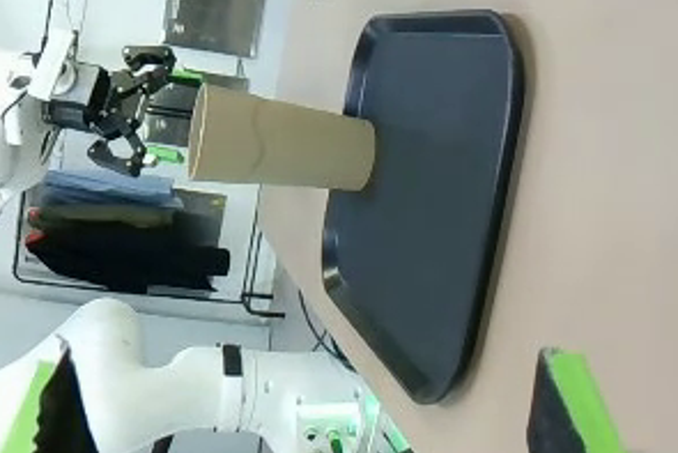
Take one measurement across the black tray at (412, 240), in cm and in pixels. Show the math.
True size ≈ 26.2 cm
Opposite edges: (387, 365), (451, 12)
Size in the image = sqrt((451 - 387)^2 + (365 - 12)^2) = 359 px
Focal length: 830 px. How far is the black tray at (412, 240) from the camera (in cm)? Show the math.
Distance = focal length * true size / size in the image = 830 * 26.2 / 359 = 60.6 cm
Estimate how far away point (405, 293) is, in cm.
61.4
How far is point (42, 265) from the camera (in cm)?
427.4
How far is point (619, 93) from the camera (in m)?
0.392
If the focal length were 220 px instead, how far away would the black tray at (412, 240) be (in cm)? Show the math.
Distance = focal length * true size / size in the image = 220 * 26.2 / 359 = 16.1 cm
